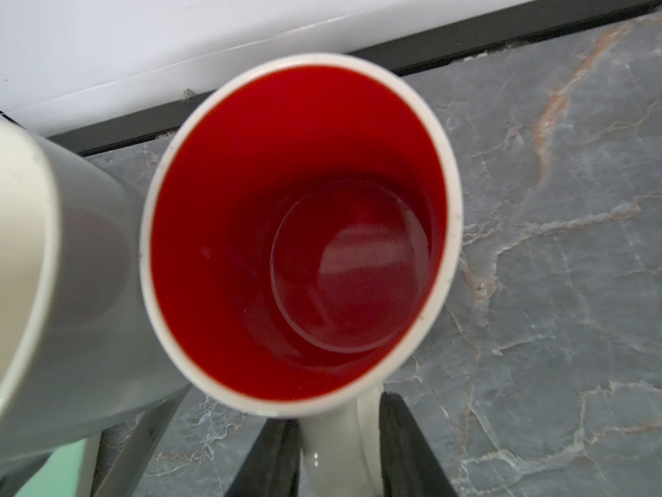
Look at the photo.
1. What's the spacing between the jaw tips and the mug at (22,354)? A rough figure will do.
75 mm
